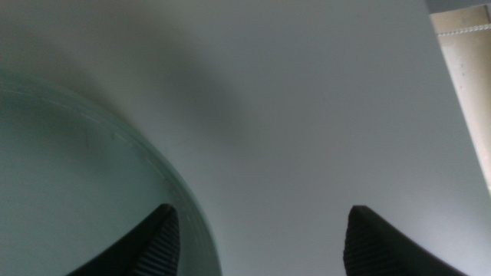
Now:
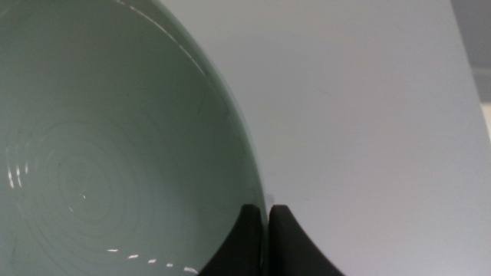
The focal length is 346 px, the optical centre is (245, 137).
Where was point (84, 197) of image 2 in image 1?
out of view
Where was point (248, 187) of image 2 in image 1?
moved
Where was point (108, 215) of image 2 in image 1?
out of view
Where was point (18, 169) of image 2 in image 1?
out of view
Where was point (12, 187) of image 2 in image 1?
out of view
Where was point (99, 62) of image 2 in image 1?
out of view
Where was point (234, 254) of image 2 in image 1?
on the gripper
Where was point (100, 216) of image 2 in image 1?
out of view
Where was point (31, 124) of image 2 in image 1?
out of view
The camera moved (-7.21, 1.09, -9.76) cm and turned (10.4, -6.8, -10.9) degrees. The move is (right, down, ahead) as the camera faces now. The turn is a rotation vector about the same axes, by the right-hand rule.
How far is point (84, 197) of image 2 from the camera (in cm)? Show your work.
Same point in image 1: out of view, so can't triangulate
Depth by eye ≈ 15.9 cm
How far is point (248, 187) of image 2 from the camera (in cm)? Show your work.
Same point in image 1: it moved, so can't triangulate
Depth by eye ≈ 17.4 cm
